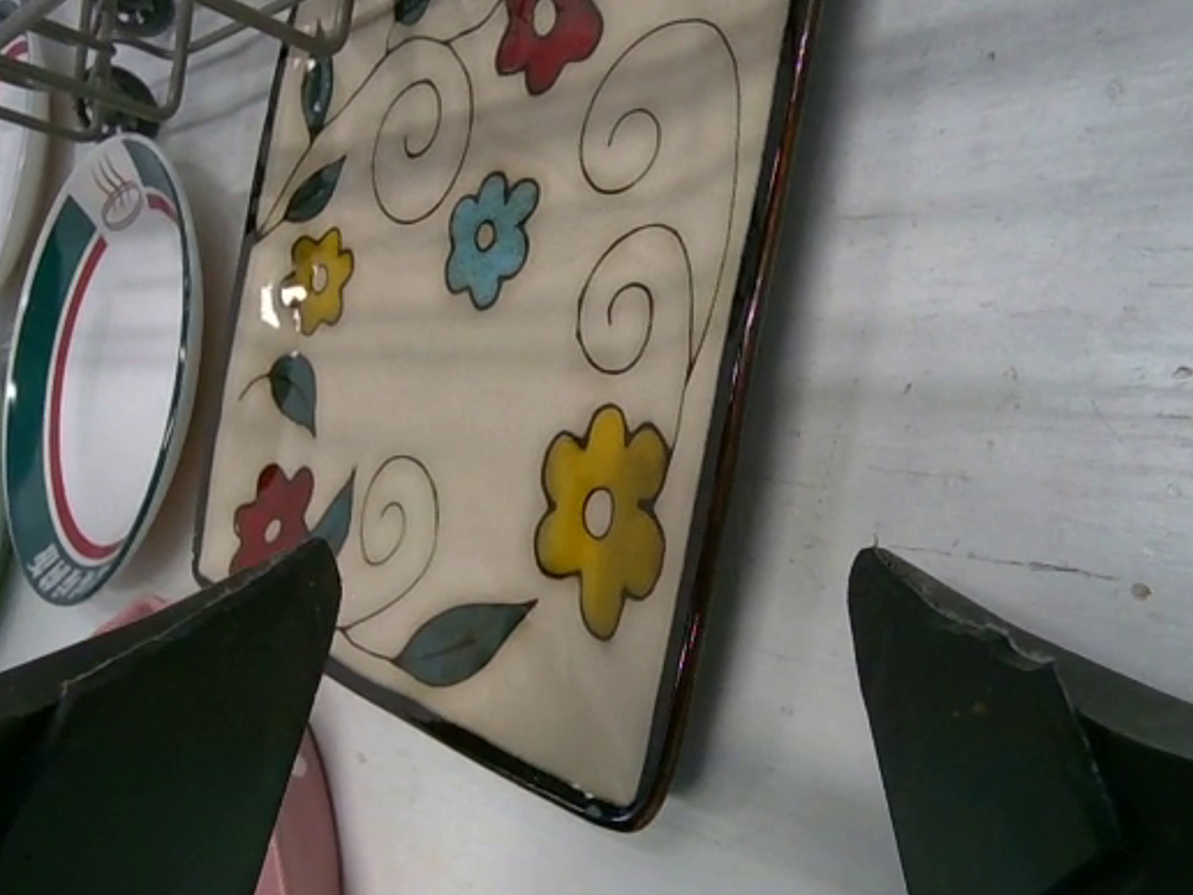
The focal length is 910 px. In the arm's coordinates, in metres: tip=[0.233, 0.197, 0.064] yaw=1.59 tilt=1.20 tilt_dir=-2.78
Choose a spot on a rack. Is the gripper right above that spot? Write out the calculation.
Rack: pixel (102, 91)
Where the gripper would land: (708, 580)
Offset right in the image ≈ -0.252 m
Offset up in the image ≈ 0.193 m
Image right, in the arm's axes = (cos(yaw), sin(yaw)) = (cos(1.59), sin(1.59)) = (-0.019, 1.000)
Image up, in the arm's axes = (-sin(yaw), cos(yaw)) = (-1.000, -0.019)
Move = offset right × image right + offset up × image up = -0.252 × (-0.019, 1.000) + 0.193 × (-1.000, -0.019) = (-0.188, -0.256) m
New position = tip + move = (0.233, 0.197) + (-0.188, -0.256) = (0.045, -0.059) m
Length of the move = √((-0.188)² + (-0.256)²) = 0.318 m
Lined up (within 0.02 m)? 0.318 ≥ 0.02, so no
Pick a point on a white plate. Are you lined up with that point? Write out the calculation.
White plate: pixel (107, 341)
Where the gripper would land: (708, 580)
Offset right in the image ≈ -0.339 m
Offset up in the image ≈ 0.123 m
Image right, in the arm's axes = (cos(yaw), sin(yaw)) = (cos(1.59), sin(1.59)) = (-0.019, 1.000)
Image up, in the arm's axes = (-sin(yaw), cos(yaw)) = (-1.000, -0.019)
Move = offset right × image right + offset up × image up = -0.339 × (-0.019, 1.000) + 0.123 × (-1.000, -0.019) = (-0.117, -0.341) m
New position = tip + move = (0.233, 0.197) + (-0.117, -0.341) = (0.116, -0.144) m
Length of the move = √((-0.117)² + (-0.341)²) = 0.361 m
Lined up (within 0.02 m)? 0.361 ≥ 0.02, so no
